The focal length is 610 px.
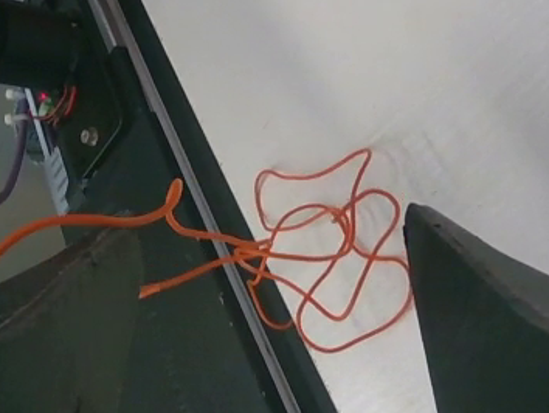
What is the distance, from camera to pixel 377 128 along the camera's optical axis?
0.277m

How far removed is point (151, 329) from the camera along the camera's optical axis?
384 mm

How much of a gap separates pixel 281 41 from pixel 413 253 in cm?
20.3

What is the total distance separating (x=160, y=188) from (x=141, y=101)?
6.4 centimetres

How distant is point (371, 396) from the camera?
0.912ft

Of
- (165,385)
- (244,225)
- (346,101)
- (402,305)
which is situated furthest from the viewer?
(165,385)

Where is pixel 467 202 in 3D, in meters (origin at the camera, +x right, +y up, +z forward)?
(0.079, 0.002, 0.247)

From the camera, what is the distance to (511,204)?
23.5 cm

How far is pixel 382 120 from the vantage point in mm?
275

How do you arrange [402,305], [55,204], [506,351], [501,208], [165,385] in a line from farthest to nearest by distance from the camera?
[55,204] → [165,385] → [402,305] → [501,208] → [506,351]

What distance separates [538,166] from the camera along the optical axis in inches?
8.94

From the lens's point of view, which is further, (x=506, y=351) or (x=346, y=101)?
(x=346, y=101)

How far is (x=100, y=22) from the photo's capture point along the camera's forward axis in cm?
43.7

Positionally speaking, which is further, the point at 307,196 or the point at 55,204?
the point at 55,204

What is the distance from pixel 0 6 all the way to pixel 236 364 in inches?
11.03

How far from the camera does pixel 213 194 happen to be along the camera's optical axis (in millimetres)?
357

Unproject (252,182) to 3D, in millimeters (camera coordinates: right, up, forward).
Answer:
(-12, 14, 334)

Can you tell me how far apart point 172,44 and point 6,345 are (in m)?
0.335

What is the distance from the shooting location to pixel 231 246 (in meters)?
0.344

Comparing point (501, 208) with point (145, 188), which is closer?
point (501, 208)

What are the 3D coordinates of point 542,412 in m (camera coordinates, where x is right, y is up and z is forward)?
(0.034, -0.026, 0.078)

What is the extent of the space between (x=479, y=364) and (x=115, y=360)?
7.2 centimetres

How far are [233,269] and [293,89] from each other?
0.348ft
